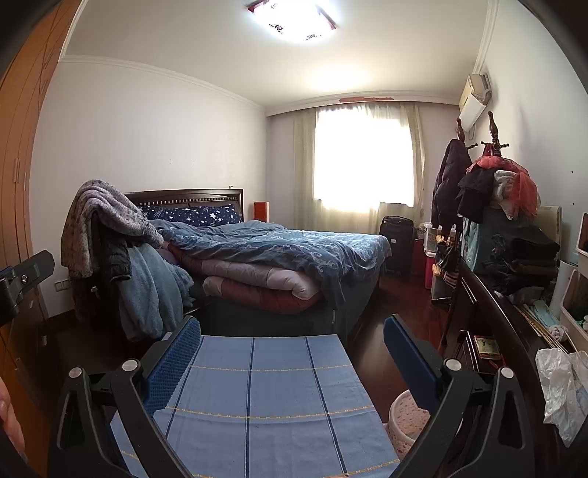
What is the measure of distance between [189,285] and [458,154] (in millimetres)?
2002

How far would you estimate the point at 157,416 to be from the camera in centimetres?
32.4

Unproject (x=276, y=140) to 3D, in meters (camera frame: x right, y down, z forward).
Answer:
(-0.246, -1.951, 3.561)

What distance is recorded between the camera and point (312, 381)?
487mm

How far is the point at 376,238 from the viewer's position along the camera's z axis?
6.317 ft

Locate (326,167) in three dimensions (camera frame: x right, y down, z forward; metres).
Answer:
(0.555, -1.312, 3.248)

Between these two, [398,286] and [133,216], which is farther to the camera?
[398,286]

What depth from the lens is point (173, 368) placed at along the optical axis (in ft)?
0.260

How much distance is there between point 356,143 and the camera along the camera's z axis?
2959 millimetres

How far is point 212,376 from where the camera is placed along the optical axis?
48.5 centimetres

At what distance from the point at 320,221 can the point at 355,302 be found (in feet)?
7.673

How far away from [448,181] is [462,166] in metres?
0.197

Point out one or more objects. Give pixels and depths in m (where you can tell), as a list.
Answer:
- coat rack (495, 146)
- crumpled white plastic bag (562, 386)
- dark suitcase (397, 243): 2.660 m
- dark dresser (489, 324)
- round pale basket (408, 419): 0.514 m

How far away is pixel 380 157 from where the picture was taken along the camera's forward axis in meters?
2.842

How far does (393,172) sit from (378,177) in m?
0.225

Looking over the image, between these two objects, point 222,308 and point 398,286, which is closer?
point 222,308

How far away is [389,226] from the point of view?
2.699 m

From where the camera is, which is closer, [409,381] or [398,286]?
[409,381]
